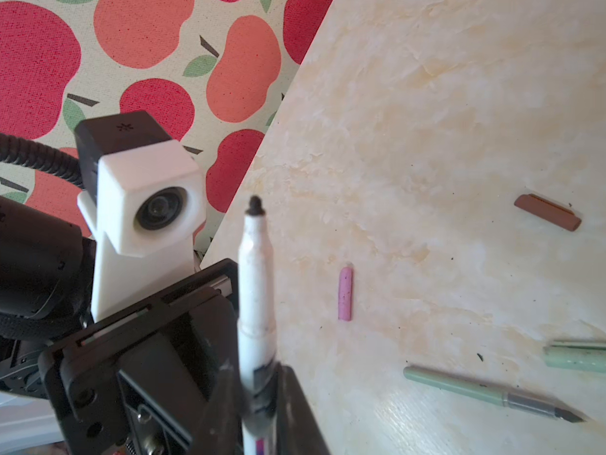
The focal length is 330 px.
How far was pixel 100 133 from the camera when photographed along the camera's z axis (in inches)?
4.11

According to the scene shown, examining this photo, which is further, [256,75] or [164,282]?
[256,75]

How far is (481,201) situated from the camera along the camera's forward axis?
0.338m

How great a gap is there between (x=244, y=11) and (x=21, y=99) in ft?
1.284

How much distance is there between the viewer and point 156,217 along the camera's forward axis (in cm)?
10.9

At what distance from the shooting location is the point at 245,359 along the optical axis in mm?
82

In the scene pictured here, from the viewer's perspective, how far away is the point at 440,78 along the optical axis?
0.395 meters

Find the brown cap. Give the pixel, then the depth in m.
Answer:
(550, 214), 0.296 m

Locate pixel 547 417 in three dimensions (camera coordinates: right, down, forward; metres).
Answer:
(0.173, 0.127, 0.279)

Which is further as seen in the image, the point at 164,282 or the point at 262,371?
the point at 164,282

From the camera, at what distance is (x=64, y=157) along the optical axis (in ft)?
0.398

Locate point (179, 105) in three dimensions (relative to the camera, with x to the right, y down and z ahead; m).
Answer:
(-0.229, -0.212, 0.556)

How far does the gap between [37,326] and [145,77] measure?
46.3 cm

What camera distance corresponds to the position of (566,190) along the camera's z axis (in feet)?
0.980

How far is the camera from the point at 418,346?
34.8 centimetres

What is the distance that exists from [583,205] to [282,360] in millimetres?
352

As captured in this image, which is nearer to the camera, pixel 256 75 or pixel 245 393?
pixel 245 393

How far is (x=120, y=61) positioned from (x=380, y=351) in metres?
0.537
